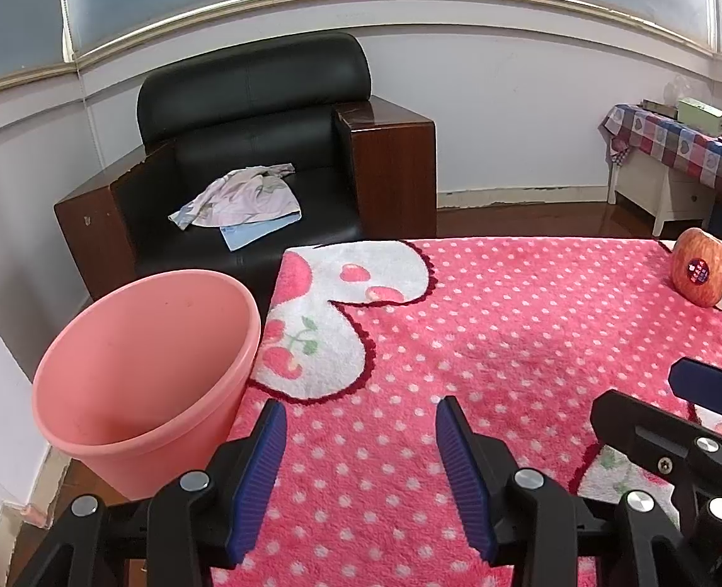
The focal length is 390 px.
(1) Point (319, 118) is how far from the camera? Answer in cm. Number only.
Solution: 117.0
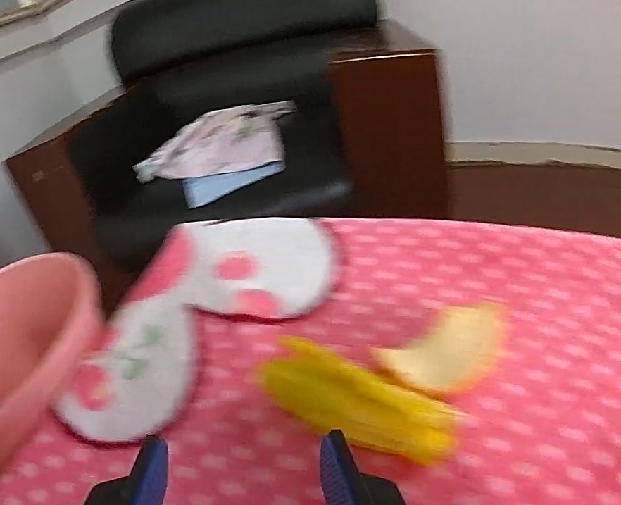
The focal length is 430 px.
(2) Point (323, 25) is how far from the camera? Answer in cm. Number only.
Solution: 109.4
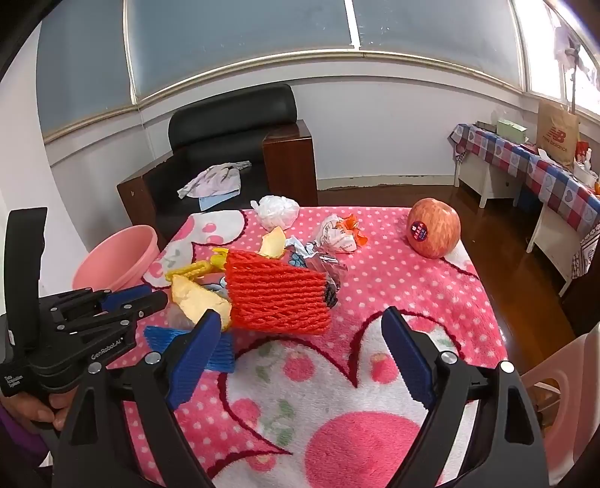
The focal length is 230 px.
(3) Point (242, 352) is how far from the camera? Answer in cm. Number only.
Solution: 21.8
